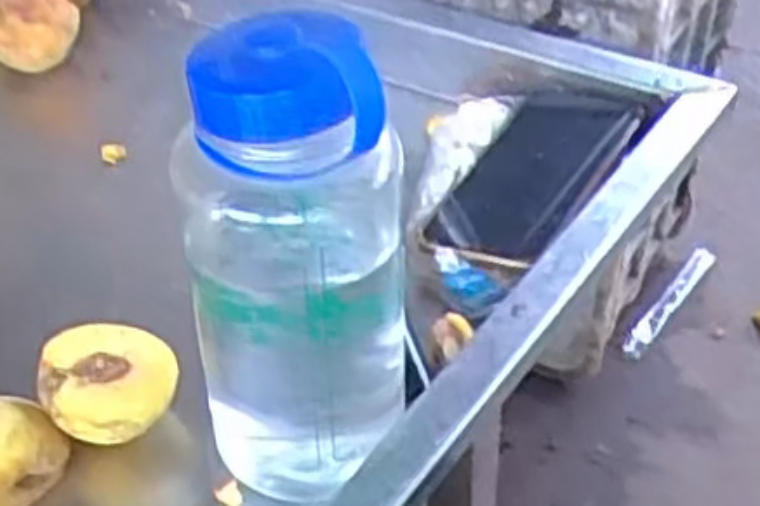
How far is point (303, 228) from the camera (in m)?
0.430
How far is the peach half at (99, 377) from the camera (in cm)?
55.4
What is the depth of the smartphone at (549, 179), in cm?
65.6
